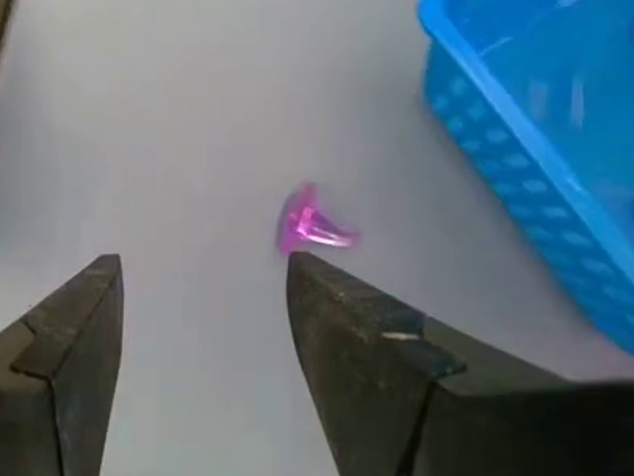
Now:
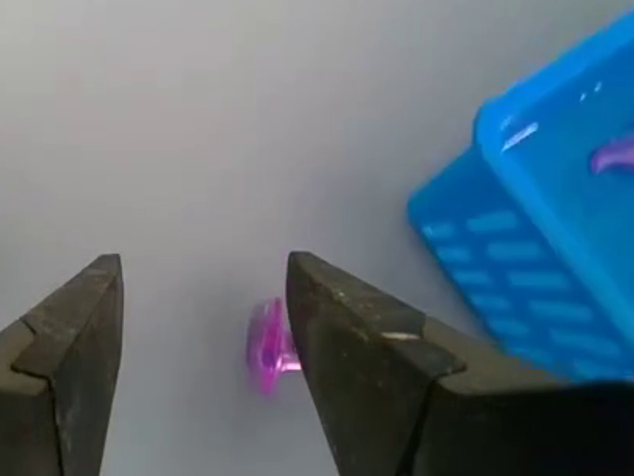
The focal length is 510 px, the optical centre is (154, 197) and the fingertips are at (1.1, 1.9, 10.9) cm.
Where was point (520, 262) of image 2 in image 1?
[508, 148]
